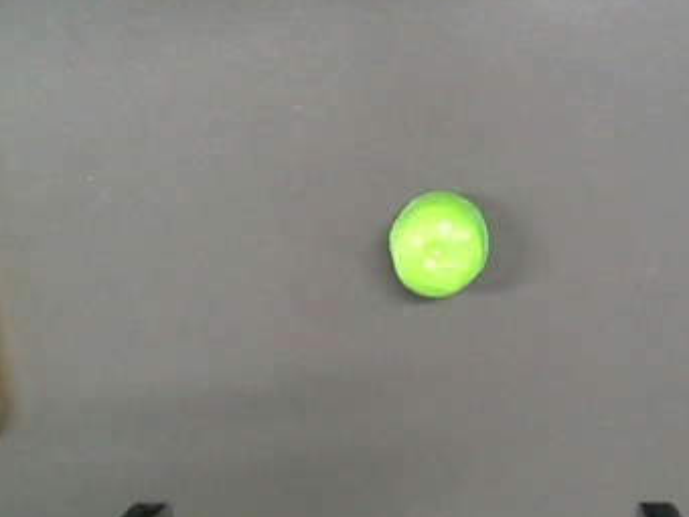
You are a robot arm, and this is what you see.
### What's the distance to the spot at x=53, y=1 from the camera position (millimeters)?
637 mm

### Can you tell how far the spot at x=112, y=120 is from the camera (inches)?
25.5 in

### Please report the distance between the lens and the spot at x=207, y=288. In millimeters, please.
662 mm

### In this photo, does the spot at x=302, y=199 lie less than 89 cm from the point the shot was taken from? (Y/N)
Y

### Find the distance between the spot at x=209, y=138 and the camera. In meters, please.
0.638 m

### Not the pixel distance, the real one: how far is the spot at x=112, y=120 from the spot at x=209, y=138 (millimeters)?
79 mm

